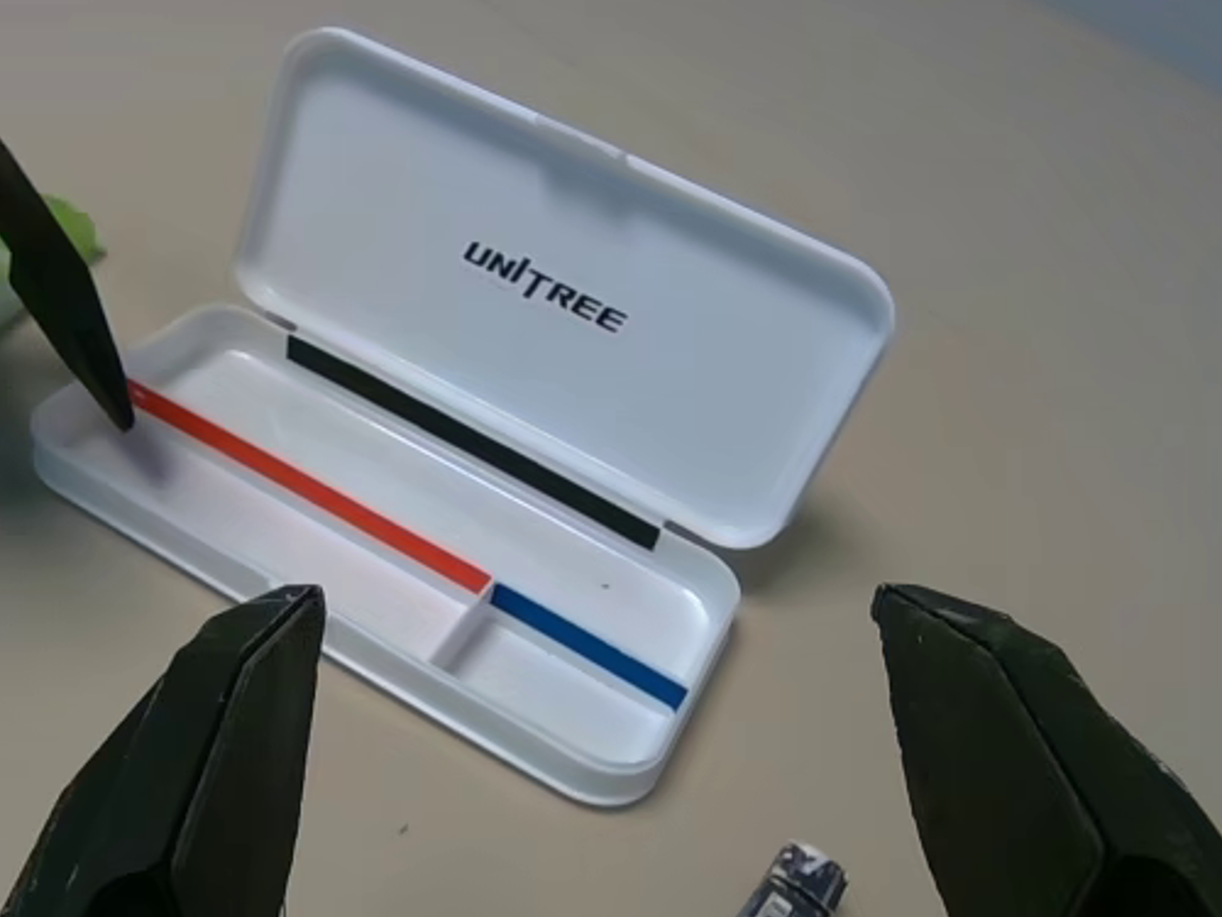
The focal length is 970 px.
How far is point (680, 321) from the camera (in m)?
0.275
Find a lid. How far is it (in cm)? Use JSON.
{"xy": [653, 338], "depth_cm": 27.9}
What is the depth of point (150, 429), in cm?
27.9
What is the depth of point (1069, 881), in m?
0.079
